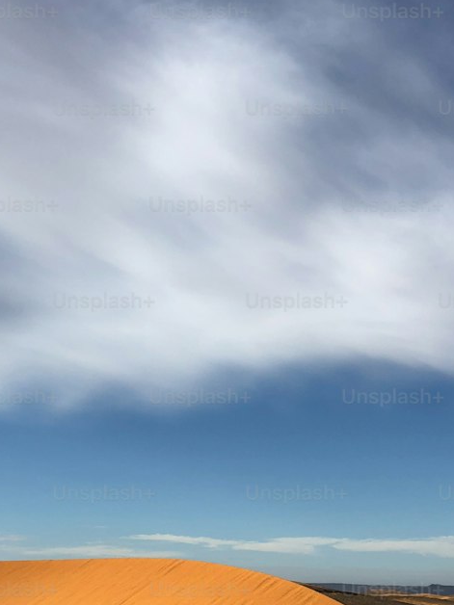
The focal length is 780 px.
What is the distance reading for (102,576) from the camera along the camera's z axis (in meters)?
25.7

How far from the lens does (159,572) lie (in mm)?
24095

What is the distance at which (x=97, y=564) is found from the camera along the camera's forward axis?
27.4 metres

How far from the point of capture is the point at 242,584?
69.2ft

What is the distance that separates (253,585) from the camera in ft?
68.5

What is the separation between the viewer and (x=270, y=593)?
65.4 feet

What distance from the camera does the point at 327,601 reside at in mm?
18577

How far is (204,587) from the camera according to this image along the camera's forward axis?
2185cm
